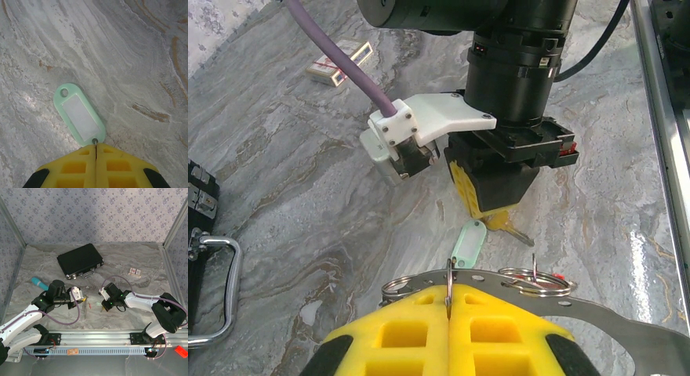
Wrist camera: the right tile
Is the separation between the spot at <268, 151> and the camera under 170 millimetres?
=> nope
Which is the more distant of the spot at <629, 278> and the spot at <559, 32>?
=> the spot at <629, 278>
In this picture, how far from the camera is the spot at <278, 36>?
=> 574 millimetres
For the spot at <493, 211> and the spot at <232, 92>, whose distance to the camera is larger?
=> the spot at <232, 92>
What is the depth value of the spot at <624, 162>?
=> 290 millimetres
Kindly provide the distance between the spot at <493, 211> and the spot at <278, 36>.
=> 570 millimetres
